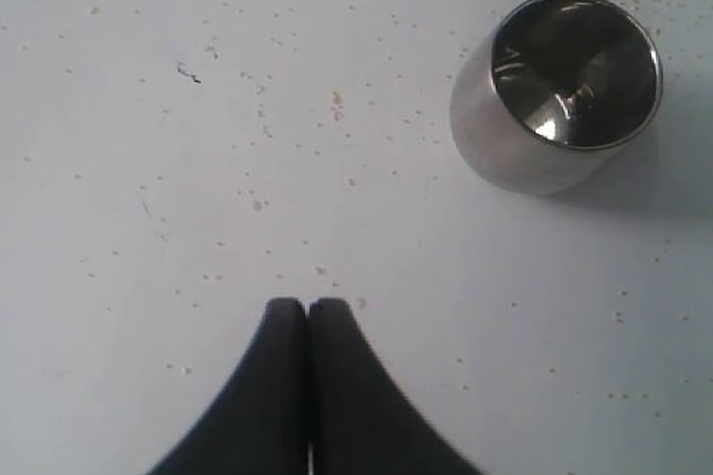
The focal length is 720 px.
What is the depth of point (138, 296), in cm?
31.6
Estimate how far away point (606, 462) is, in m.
0.300
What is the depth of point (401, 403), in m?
0.084
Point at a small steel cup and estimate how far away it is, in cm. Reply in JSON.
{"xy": [559, 88], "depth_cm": 33.6}
